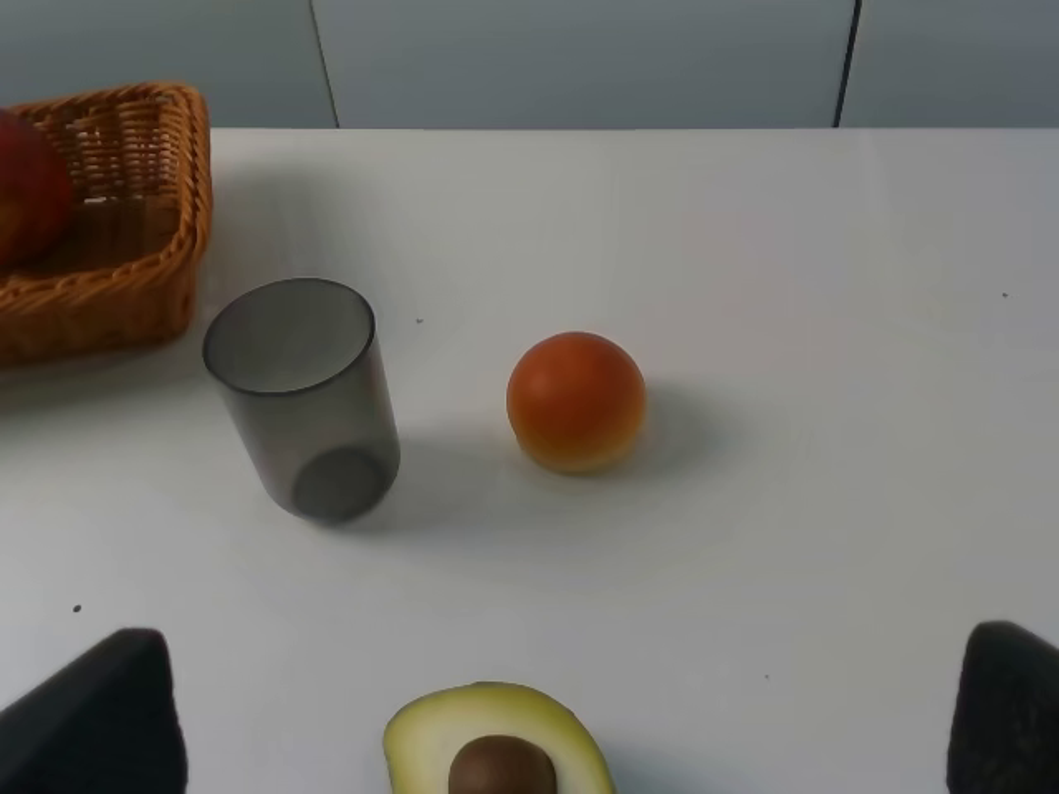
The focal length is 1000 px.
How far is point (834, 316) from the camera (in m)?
0.529
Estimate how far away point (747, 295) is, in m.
0.543
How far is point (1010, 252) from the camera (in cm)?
55.8
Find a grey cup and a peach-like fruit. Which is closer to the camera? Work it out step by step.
Grey cup: pixel (306, 397), depth ≈ 38.2 cm
Peach-like fruit: pixel (575, 401), depth ≈ 43.7 cm
Compare the depths: 38.2 < 43.7
Answer: grey cup
